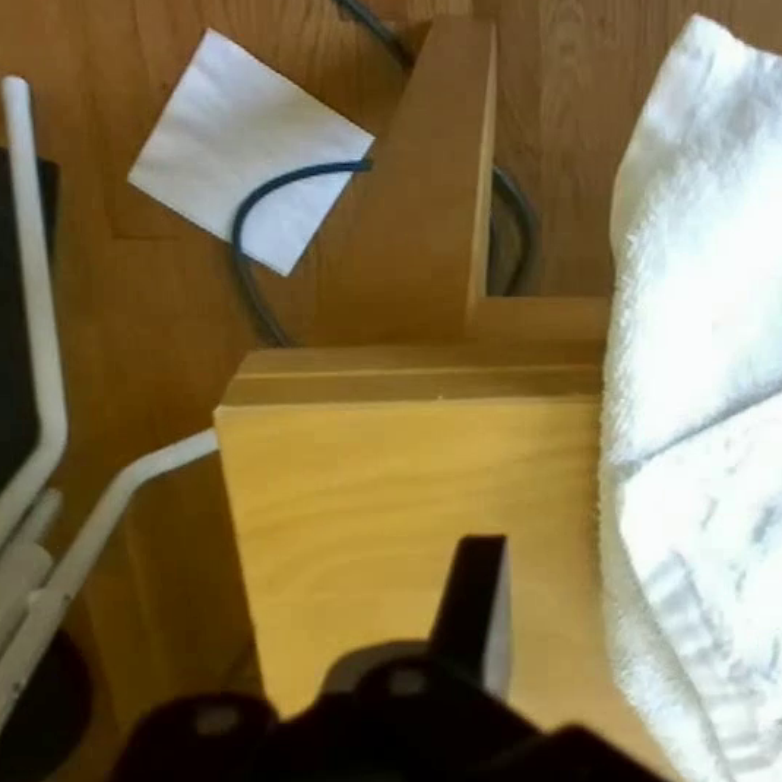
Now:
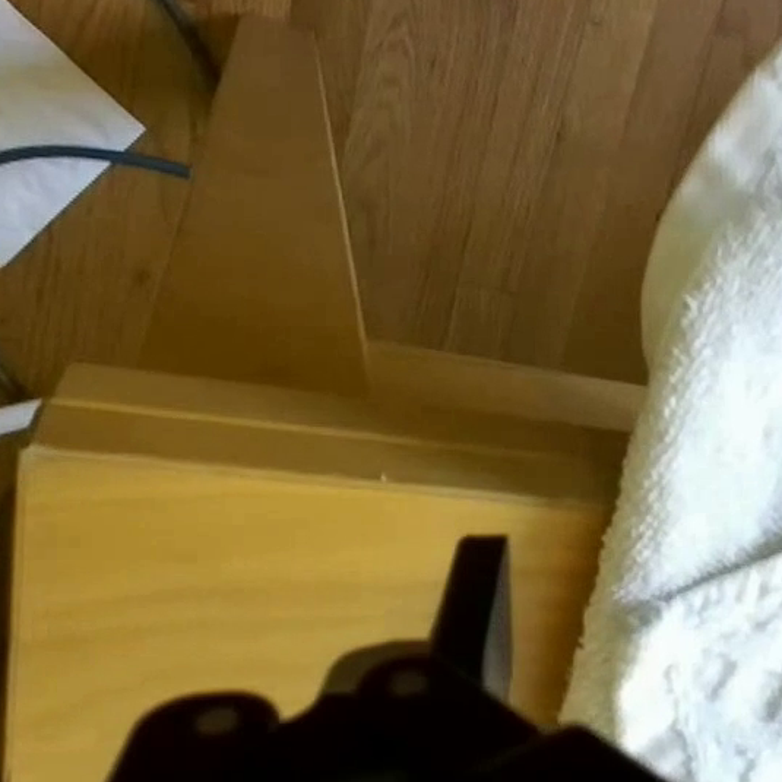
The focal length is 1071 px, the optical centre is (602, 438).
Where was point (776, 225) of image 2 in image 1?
[694, 168]
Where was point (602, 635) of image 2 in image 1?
[607, 488]
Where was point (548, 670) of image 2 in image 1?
[586, 519]
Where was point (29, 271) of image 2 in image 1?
[308, 275]
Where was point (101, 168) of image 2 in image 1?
[346, 179]
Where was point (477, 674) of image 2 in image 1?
on the gripper
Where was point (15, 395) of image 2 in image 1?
hidden
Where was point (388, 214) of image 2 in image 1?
[587, 168]
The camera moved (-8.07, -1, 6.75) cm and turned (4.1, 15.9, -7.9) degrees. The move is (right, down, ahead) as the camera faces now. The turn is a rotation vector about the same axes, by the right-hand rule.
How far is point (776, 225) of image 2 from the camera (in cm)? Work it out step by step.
In image 1: (694, 168)
Lens distortion: small
Without the rotation = (694, 168) rotated by (-4.1, -15.9, 7.9) degrees = (427, 241)
Disparity in x = 427 − 776 = -349 px
Pixels from centre = 427 − 602 = -175 px
Depth = (focal length × move right − pixels from centre × move ahead) / disparity = (1071 × (-8.07) − (-175) × 6.75) / (-349) = (-8642.97 − (-1181.25)) / (-349) = -7461.72 / (-349) = 21.4 cm
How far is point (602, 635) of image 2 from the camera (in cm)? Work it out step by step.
In image 1: (607, 488)
Lens distortion: small
Without the rotation = (607, 488) rotated by (-4.1, -15.9, 7.9) degrees = (289, 548)
Disparity in x = 289 − 602 = -313 px
Pixels from centre = 289 − 602 = -313 px
Depth = (focal length × move right − pixels from centre × move ahead) / disparity = (1071 × (-8.07) − (-313) × 6.75) / (-313) = (-8642.97 − (-2112.75)) / (-313) = -6530.22 / (-313) = 20.9 cm
